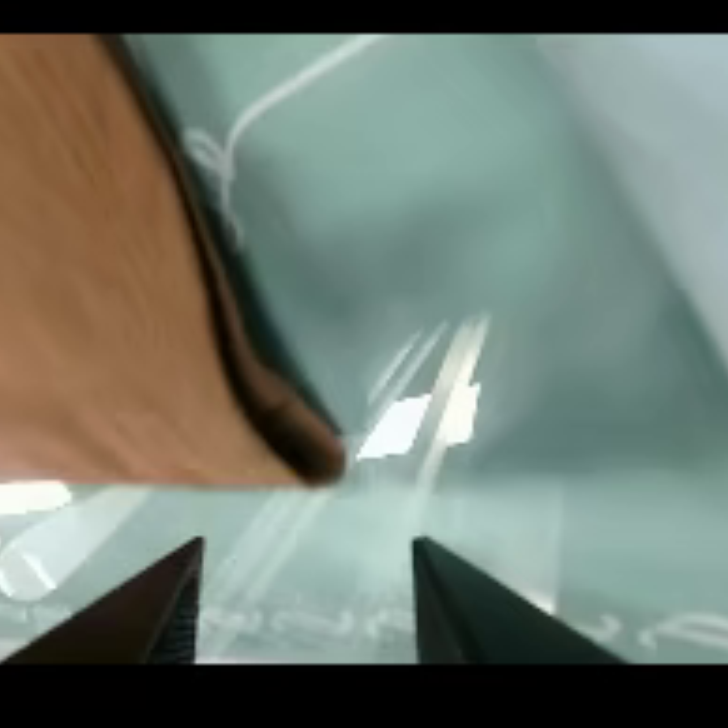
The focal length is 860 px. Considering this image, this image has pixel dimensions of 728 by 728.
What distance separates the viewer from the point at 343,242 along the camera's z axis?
0.165 metres

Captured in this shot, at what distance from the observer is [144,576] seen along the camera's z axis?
16.6 centimetres

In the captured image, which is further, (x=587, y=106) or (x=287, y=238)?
(x=287, y=238)

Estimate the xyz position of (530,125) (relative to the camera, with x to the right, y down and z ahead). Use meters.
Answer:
(0.025, -0.036, 0.134)

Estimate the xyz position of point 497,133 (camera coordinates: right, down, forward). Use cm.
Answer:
(2.0, -3.6, 13.7)

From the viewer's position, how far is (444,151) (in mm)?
143

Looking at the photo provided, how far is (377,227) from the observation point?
0.160 metres

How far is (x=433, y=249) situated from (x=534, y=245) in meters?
0.019

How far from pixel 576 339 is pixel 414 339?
0.032m

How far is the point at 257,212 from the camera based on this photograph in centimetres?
17.0

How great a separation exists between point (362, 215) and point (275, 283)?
0.030 meters

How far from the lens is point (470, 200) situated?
0.147 metres

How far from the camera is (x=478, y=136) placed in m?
0.138

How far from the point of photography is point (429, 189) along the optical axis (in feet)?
0.490

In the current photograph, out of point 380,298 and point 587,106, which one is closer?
point 587,106

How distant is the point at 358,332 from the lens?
17.9 centimetres

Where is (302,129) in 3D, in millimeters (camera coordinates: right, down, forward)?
(-11, -41, 153)

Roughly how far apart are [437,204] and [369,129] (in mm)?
17

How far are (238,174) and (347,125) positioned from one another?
0.092 ft

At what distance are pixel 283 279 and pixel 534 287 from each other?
0.053 meters
